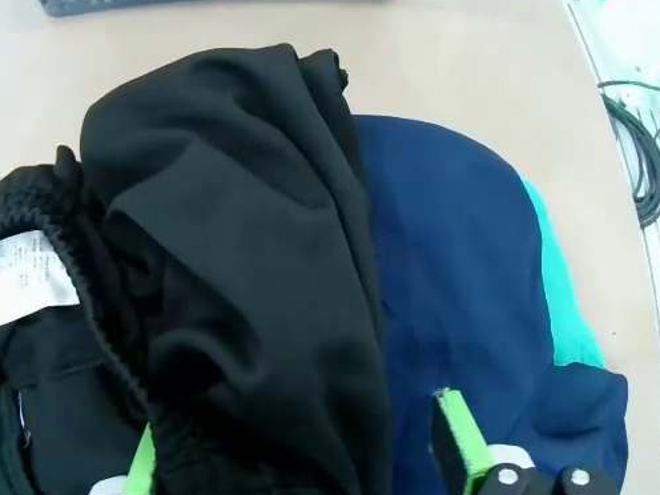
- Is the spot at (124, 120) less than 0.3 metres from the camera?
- Yes.
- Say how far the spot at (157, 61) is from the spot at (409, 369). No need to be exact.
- The spot at (157, 61) and the spot at (409, 369) are 0.26 metres apart.
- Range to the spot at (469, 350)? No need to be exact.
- The spot at (469, 350) lies at roughly 0.16 metres from the camera.
